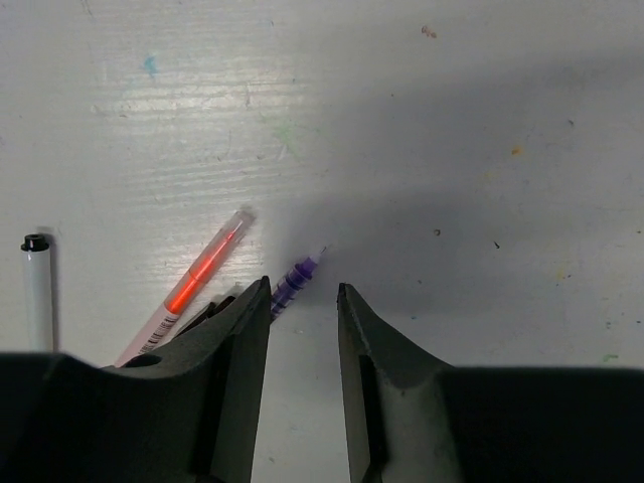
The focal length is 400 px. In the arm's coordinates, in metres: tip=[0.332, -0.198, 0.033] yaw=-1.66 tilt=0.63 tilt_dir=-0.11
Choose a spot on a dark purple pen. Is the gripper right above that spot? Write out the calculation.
Dark purple pen: pixel (292, 285)
Where the gripper would land: (306, 272)
Offset right in the picture ~ -0.007 m
Offset up in the picture ~ -0.006 m
Picture right, in the arm's axes = (cos(yaw), sin(yaw)) = (cos(-1.66), sin(-1.66)) = (-0.089, -0.996)
Picture up, in the arm's axes = (-sin(yaw), cos(yaw)) = (0.996, -0.089)
Move = offset right * picture right + offset up * picture up = -0.007 * (-0.089, -0.996) + (-0.006) * (0.996, -0.089) = (-0.005, 0.008) m
Goal = tip + move = (0.332, -0.198) + (-0.005, 0.008) = (0.327, -0.190) m
Length of the move = sqrt((-0.005)**2 + 0.008**2) = 0.009 m
Lined up (within 0.02 m)? 0.009 < 0.02, so yes
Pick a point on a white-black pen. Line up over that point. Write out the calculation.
White-black pen: pixel (38, 292)
Where the gripper would land: (306, 272)
Offset right in the picture ~ -0.120 m
Offset up in the picture ~ -0.011 m
Picture right, in the arm's axes = (cos(yaw), sin(yaw)) = (cos(-1.66), sin(-1.66)) = (-0.089, -0.996)
Picture up, in the arm's axes = (-sin(yaw), cos(yaw)) = (0.996, -0.089)
Move = offset right * picture right + offset up * picture up = -0.120 * (-0.089, -0.996) + (-0.011) * (0.996, -0.089) = (0.000, 0.120) m
Goal = tip + move = (0.332, -0.198) + (0.000, 0.120) = (0.332, -0.078) m
Length of the move = sqrt(0.000**2 + 0.120**2) = 0.120 m
Lined up to begin with (within 0.02 m)? 0.120 >= 0.02, so no
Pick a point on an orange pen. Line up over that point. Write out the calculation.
Orange pen: pixel (201, 272)
Where the gripper would land: (306, 272)
Offset right in the picture ~ -0.044 m
Offset up in the picture ~ 0.001 m
Picture right, in the arm's axes = (cos(yaw), sin(yaw)) = (cos(-1.66), sin(-1.66)) = (-0.089, -0.996)
Picture up, in the arm's axes = (-sin(yaw), cos(yaw)) = (0.996, -0.089)
Move = offset right * picture right + offset up * picture up = -0.044 * (-0.089, -0.996) + 0.001 * (0.996, -0.089) = (0.005, 0.044) m
Goal = tip + move = (0.332, -0.198) + (0.005, 0.044) = (0.337, -0.154) m
Length of the move = sqrt(0.005**2 + 0.044**2) = 0.044 m
Lined up to begin with (within 0.02 m)? 0.044 >= 0.02, so no
